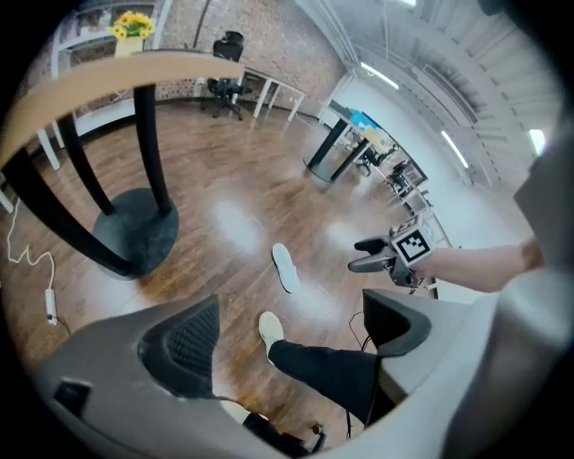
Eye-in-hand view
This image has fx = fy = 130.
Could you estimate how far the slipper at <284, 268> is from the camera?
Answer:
82.5 cm
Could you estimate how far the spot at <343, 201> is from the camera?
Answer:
173.4 cm
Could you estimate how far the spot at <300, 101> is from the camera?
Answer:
238.6 cm
